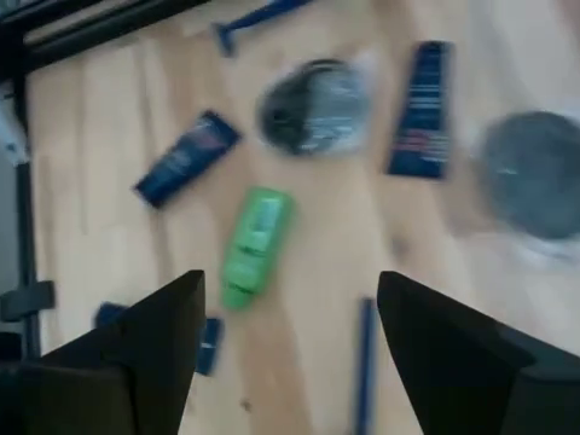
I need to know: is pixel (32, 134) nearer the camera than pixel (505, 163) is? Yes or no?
No
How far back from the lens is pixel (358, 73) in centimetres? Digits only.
34.7
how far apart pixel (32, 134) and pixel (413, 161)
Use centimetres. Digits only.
38.7
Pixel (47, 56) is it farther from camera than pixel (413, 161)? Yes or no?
Yes
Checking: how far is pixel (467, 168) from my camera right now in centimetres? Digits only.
31.3
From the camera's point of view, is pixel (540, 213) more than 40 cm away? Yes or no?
No
